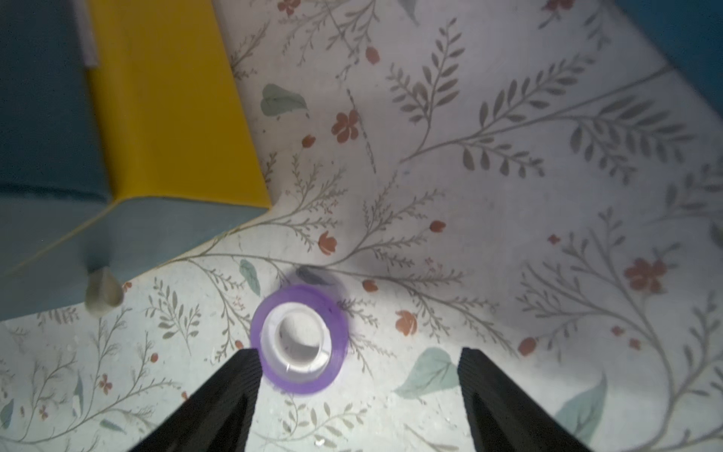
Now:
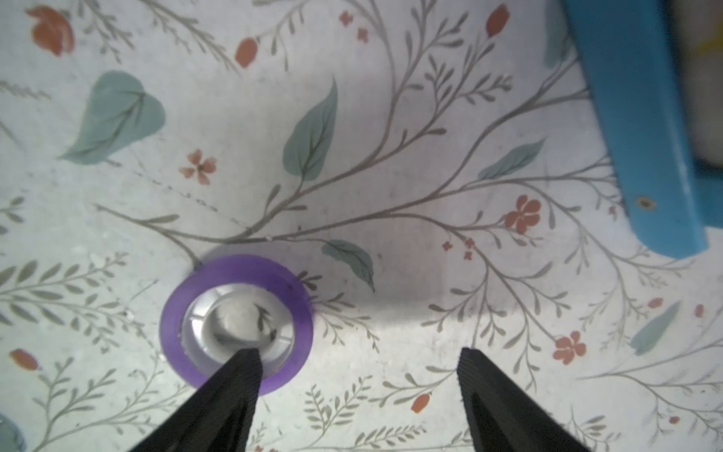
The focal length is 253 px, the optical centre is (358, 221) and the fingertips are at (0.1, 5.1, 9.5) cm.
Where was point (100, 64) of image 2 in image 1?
[427, 342]
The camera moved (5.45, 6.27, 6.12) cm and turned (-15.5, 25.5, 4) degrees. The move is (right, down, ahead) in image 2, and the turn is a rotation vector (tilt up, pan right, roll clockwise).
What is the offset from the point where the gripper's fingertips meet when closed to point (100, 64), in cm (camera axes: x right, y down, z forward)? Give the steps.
Match in image 1: (427, 342)
Lens distortion: small
With the camera's turn undone = (427, 342) rotated by (15.5, -25.5, -4) degrees = (316, 263)
Shift in x = 316 - 100 = 216 px
Pixels from centre = 316 - 358 = -42 px
Depth = (focal length * move right - pixels from centre * move ahead) / shift = (253 * 5.45 - (-42) * 6.12) / 216 = (1378.85 - (-257.04)) / 216 = 1635.89 / 216 = 7.6 cm
Right of the camera: about -7.8 cm
Down from the camera: about -4.4 cm
Offset = (right, down, depth) - fingertips = (-7.8, -4.4, 7.6) - (0.1, 5.1, 9.5) = (-7.9, -9.5, -1.9) cm
Is that point where the fingertips would close? no
